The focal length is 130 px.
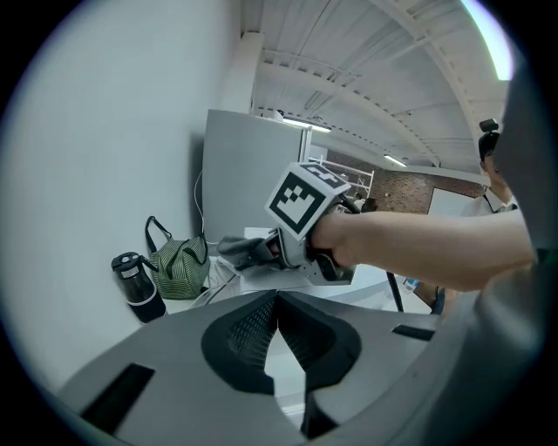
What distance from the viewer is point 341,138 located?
10.497 ft

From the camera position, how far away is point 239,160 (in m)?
0.628

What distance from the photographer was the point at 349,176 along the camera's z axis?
3812 mm

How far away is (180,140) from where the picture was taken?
0.465 m

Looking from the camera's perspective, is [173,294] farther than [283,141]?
No

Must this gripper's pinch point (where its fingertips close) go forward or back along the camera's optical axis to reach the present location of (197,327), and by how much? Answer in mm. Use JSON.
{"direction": "back", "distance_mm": 64}

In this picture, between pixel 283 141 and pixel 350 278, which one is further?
pixel 283 141

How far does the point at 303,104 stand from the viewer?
2184 mm

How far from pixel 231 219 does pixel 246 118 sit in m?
0.544

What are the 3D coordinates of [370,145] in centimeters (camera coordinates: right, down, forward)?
(269.0, -218.6, 312.9)

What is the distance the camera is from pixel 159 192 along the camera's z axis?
39.2 cm

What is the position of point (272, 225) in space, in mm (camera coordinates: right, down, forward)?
(-43, 32, 770)

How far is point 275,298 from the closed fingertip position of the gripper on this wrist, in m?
0.021

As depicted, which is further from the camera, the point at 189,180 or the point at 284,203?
the point at 189,180

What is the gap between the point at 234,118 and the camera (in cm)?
55.8

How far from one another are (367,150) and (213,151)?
466.5 centimetres

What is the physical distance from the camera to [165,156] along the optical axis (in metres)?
0.388

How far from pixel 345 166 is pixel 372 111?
6.105 ft

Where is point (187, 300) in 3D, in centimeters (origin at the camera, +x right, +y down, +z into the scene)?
(-29.4, 25.9, 33.3)

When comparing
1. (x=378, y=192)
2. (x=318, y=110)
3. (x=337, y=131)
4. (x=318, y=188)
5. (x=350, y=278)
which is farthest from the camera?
(x=378, y=192)

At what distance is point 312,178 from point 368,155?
4.811m

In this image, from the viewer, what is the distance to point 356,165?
376.1 cm

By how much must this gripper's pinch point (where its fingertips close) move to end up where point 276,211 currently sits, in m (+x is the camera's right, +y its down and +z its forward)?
(-0.012, -0.064, 0.046)

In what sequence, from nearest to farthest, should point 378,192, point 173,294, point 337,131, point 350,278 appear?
point 350,278 < point 173,294 < point 337,131 < point 378,192

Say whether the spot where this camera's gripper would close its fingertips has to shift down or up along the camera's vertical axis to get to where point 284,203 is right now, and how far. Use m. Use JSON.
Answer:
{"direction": "up", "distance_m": 0.072}

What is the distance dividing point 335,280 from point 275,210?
122 mm

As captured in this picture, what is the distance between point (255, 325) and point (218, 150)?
719 mm
